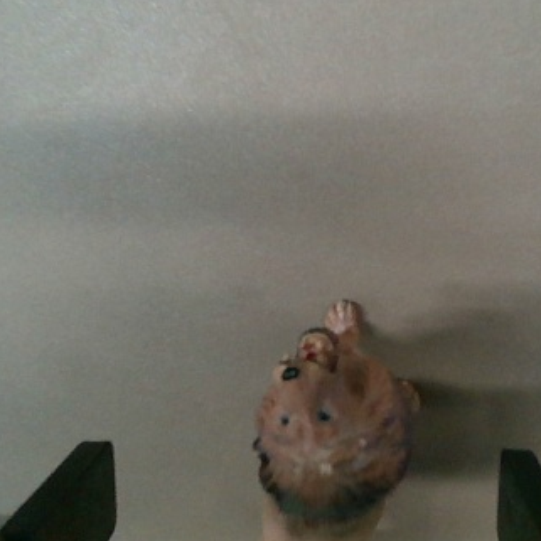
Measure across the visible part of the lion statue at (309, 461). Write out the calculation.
Physical size ≈ 2.9 cm
Endpoints: (255, 438), (388, 495)
Size in pixels = √((388 - 255)² + (495 - 438)²) = 145 px
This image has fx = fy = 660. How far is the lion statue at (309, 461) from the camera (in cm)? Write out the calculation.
Depth = focal length × physical size / size in pixels = 660 × 2.9 / 145 = 13.2 cm
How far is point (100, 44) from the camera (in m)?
0.184
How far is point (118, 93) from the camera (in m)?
0.186
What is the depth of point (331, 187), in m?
0.180
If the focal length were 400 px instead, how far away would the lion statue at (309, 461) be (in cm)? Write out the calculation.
Depth = focal length × physical size / size in pixels = 400 × 2.9 / 145 = 8.0 cm
